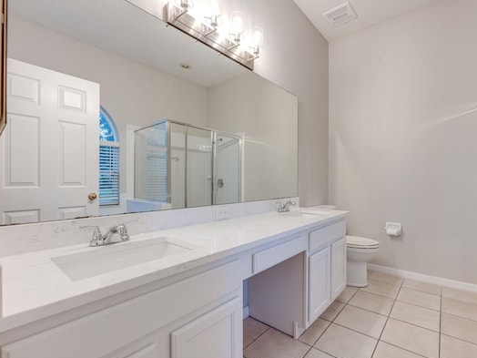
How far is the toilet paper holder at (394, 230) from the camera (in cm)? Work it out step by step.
Opposite edges: (384, 229), (402, 229)
Real size ≈ 19.2 cm
Apparent size = 402 - 384 = 18 px
Focal length ≈ 240 px
Distance from the camera = focal length × real size / apparent size = 240 × 19.2 / 18 = 256.0 cm
